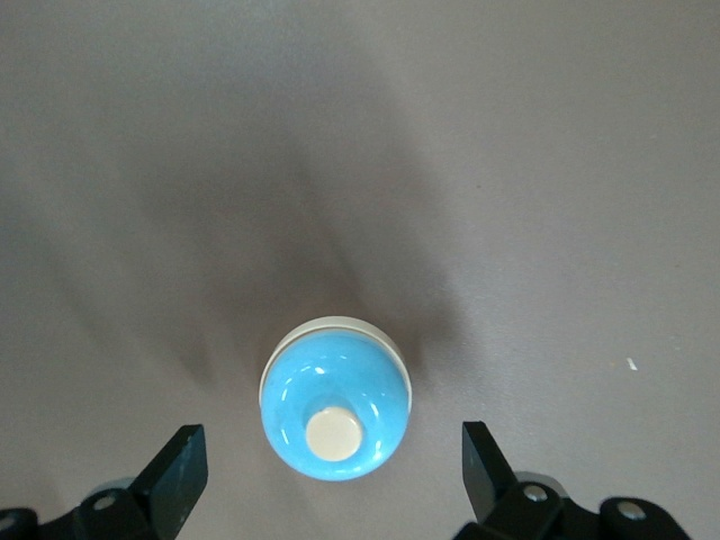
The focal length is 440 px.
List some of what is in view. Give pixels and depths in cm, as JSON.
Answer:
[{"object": "blue bell", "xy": [335, 398], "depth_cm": 15.3}]

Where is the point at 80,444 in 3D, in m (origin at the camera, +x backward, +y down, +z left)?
(-0.195, 0.078, 0.128)

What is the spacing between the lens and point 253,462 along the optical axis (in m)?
0.195

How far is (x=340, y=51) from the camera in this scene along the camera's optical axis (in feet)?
0.582

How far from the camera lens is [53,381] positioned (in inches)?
7.56

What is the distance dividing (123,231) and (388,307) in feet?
0.389

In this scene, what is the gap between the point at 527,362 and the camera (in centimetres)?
19.0

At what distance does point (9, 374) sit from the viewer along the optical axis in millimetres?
192

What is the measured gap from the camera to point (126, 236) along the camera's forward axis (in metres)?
0.186

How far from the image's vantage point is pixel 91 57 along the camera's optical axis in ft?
0.585

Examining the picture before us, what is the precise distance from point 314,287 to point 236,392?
0.192 feet

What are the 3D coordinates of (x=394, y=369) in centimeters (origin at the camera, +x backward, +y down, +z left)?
(-16.8, 3.8, -1.2)

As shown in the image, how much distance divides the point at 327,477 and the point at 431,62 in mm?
169

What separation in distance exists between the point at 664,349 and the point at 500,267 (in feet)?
0.268

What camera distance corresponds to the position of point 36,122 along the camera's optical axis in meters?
0.181
